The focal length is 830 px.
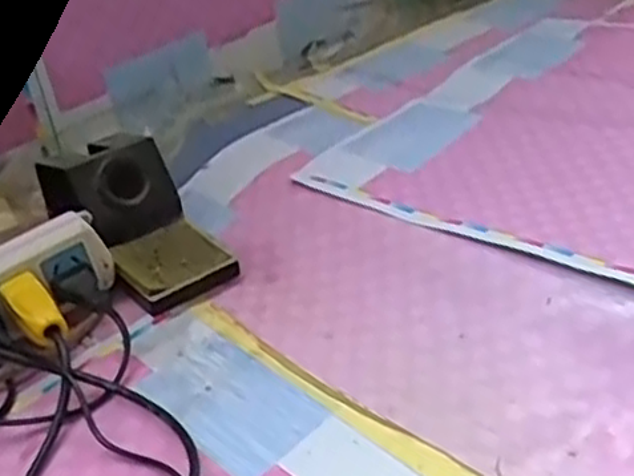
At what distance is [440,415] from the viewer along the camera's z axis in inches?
17.63

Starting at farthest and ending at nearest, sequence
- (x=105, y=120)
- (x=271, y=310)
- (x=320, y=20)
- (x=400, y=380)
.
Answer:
1. (x=320, y=20)
2. (x=105, y=120)
3. (x=271, y=310)
4. (x=400, y=380)

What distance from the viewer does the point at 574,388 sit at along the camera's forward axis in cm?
44.9

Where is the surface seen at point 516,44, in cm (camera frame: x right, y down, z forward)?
(19.0, -18.4, 78.7)

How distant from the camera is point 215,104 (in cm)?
76.8

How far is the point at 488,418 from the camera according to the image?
0.442 metres

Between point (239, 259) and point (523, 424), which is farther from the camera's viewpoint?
point (239, 259)

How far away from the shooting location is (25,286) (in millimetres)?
515

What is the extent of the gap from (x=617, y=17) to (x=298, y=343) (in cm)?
54.2

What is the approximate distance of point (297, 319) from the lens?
53.5 cm

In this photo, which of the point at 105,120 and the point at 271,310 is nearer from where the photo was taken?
the point at 271,310

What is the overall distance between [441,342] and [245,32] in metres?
0.425

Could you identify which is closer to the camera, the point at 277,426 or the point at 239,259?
the point at 277,426

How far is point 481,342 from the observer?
1.596ft

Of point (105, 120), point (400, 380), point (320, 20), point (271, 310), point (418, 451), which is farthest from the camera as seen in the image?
point (320, 20)

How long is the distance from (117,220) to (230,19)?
285mm

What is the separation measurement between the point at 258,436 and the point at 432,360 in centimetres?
11.1

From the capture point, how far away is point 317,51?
2.778ft

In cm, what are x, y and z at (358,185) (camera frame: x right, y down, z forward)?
(3.0, -3.8, 61.0)

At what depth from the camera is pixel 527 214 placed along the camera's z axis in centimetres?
55.2

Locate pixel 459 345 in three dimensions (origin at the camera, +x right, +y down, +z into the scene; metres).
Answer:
(0.084, 0.063, 0.488)

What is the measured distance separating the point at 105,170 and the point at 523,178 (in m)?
0.292
